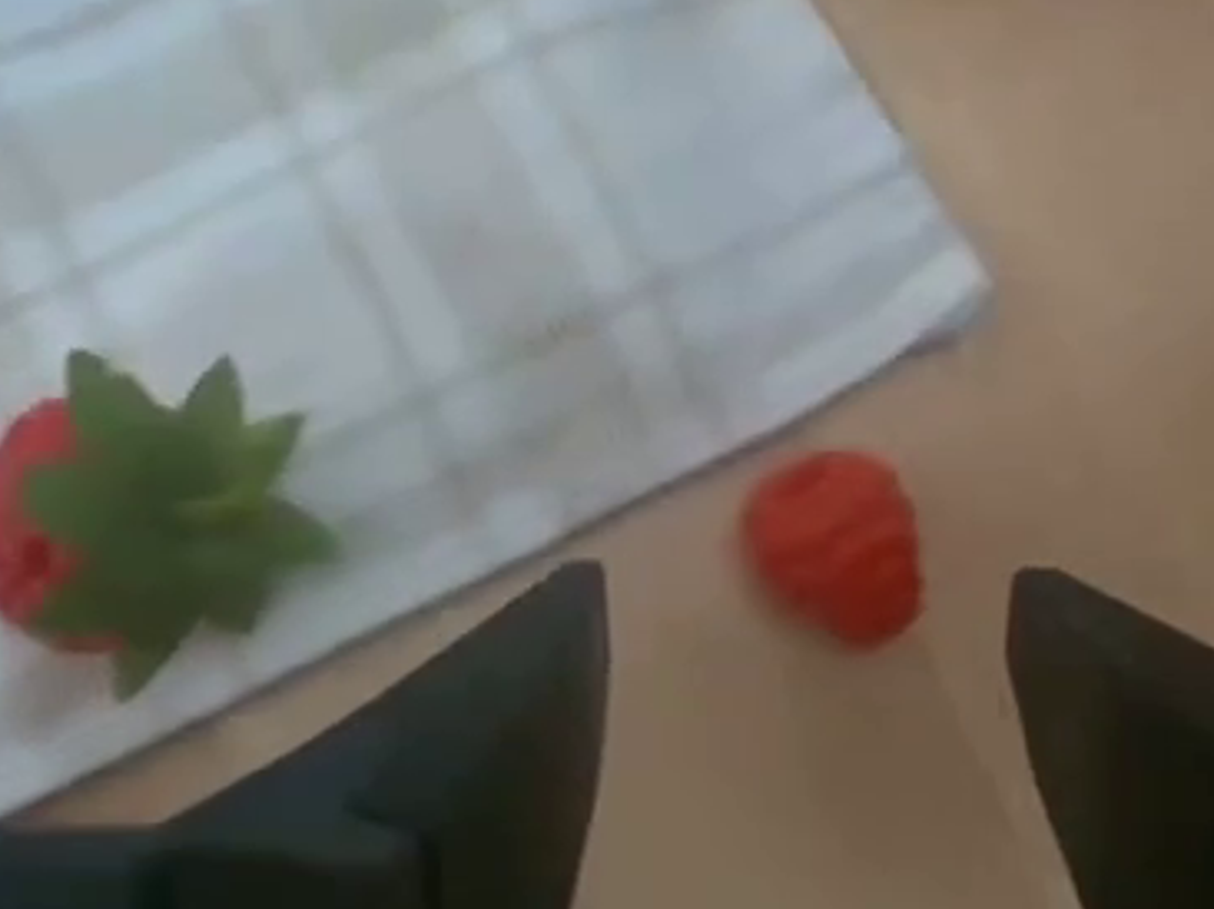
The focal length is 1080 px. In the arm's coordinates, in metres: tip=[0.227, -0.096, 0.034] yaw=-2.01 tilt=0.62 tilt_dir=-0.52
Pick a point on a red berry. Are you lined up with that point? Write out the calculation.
Red berry: at (830, 545)
Spot straight below the gripper: (758, 675)
Error right in the picture: about 0.009 m
Error up in the picture: about 0.016 m
Picture right, in the arm's axes = (cos(yaw), sin(yaw)) = (cos(-2.01), sin(-2.01)) = (-0.425, -0.905)
Picture up, in the arm's axes = (-sin(yaw), cos(yaw)) = (0.905, -0.425)
Move = error right * picture right + error up * picture up = 0.009 * (-0.425, -0.905) + 0.016 * (0.905, -0.425) = (0.011, -0.015) m
Goal = tip + move = (0.227, -0.096) + (0.011, -0.015) = (0.238, -0.111) m
Distance to move = sqrt(0.011^2 + (-0.015)^2) = 0.019 m
Lined up (within 0.02 m)? 0.019 < 0.02, so yes
